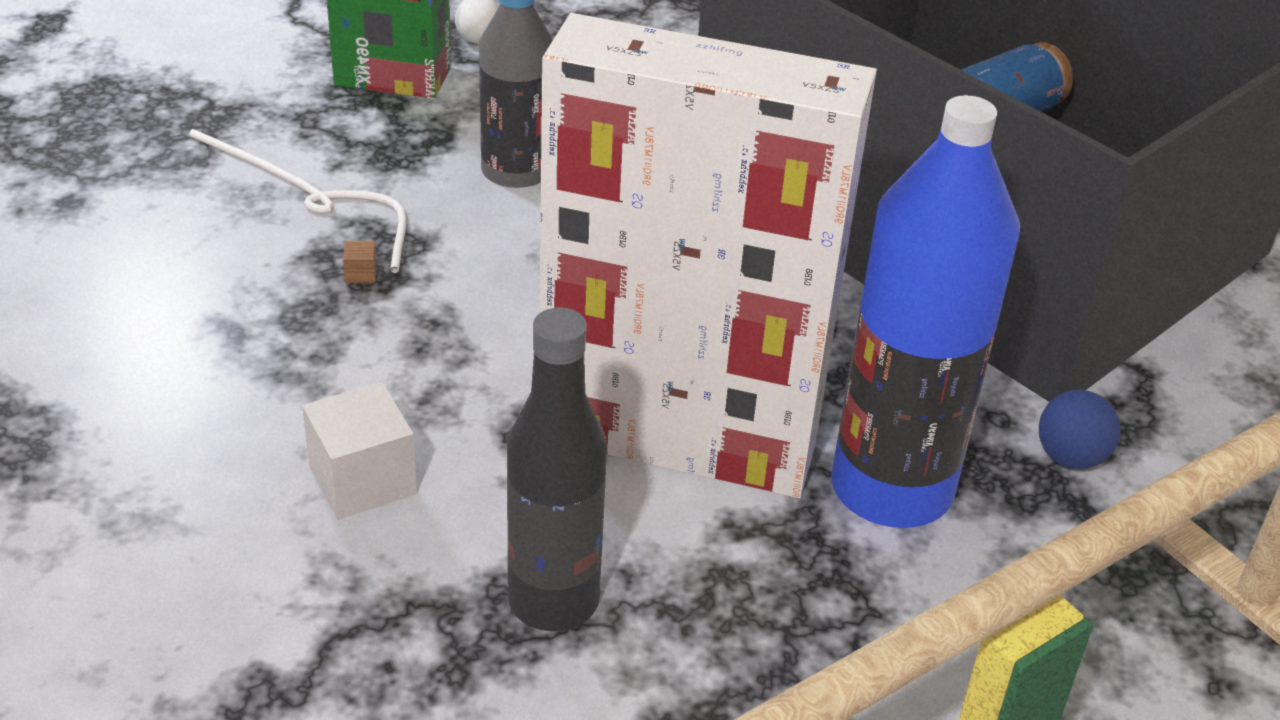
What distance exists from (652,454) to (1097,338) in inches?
13.47

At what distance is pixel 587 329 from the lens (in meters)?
1.12

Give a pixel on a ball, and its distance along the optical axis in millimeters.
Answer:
(1079, 429), 1167 millimeters

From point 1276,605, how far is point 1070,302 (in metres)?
0.25

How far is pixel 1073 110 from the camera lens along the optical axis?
1.49 m

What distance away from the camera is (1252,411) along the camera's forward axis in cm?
126.1

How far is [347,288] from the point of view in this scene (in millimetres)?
1319

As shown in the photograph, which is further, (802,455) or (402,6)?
(402,6)

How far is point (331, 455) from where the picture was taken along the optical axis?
109.7 centimetres

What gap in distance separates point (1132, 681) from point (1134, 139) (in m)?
0.57

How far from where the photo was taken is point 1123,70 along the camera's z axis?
1.44 metres

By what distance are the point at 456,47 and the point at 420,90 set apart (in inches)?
3.74

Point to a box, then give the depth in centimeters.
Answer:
[700, 239], 104.8 centimeters

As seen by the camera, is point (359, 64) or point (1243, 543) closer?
point (1243, 543)

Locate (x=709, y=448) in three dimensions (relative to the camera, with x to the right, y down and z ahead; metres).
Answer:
(0.048, 0.061, 1.161)

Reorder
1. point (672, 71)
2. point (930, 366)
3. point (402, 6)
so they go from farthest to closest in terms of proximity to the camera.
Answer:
1. point (402, 6)
2. point (930, 366)
3. point (672, 71)

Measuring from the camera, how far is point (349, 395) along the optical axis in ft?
3.75

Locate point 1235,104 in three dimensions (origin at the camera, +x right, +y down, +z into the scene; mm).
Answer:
(421, -181, 1183)

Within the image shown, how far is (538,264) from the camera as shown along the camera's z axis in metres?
1.35
